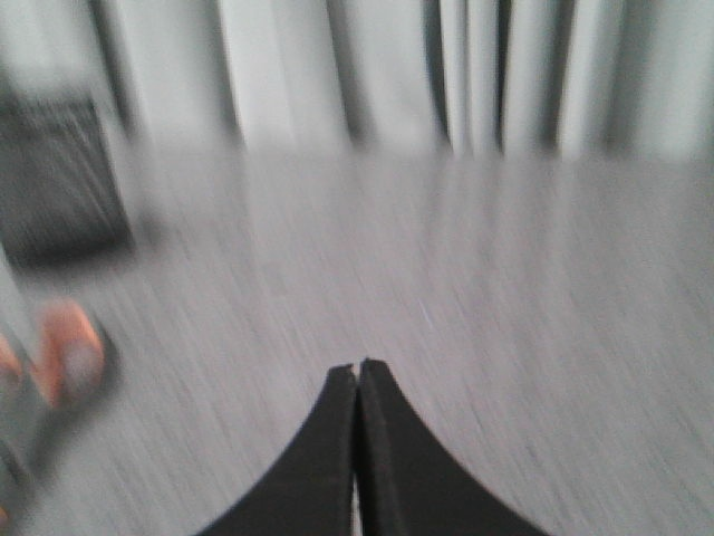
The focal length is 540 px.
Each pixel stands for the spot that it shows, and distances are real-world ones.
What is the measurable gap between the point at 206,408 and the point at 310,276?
127 millimetres

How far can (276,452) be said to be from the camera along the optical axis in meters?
0.22

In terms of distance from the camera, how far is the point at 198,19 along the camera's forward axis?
60.6cm

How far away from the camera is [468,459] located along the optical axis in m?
0.21

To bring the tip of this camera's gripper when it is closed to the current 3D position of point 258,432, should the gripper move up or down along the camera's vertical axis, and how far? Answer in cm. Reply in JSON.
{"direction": "down", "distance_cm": 4.2}

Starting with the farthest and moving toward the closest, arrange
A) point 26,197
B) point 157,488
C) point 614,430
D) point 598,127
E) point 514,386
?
1. point 598,127
2. point 26,197
3. point 514,386
4. point 614,430
5. point 157,488

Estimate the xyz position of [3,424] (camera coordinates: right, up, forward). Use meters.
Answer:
(-0.154, -0.073, 0.238)

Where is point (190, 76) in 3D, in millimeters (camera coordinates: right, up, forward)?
(-196, 205, 628)

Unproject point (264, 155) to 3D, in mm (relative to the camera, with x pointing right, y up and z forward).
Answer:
(-103, 107, 582)

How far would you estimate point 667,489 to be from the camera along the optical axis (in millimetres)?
199

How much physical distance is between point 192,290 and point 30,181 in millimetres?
117

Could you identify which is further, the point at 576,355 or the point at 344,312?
the point at 344,312

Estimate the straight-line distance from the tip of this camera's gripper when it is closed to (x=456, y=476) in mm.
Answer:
47

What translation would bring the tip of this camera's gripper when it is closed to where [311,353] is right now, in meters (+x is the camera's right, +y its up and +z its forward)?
(-0.026, -0.017, 0.159)

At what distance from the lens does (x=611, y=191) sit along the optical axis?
484mm

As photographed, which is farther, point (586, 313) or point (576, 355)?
point (586, 313)

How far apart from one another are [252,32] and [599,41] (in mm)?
355

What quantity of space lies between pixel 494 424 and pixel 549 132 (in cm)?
46.1

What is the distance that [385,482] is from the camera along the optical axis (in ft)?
0.23

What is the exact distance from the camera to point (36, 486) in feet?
0.68

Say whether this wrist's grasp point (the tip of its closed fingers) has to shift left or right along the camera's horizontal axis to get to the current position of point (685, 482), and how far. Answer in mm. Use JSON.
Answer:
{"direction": "right", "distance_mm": 118}

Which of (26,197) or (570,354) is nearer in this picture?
(570,354)

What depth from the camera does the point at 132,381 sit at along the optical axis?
26.1 centimetres

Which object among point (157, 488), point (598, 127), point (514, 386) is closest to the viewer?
point (157, 488)

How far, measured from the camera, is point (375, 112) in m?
0.64

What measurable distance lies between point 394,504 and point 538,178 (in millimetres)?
483

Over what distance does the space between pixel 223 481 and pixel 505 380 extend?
131 millimetres
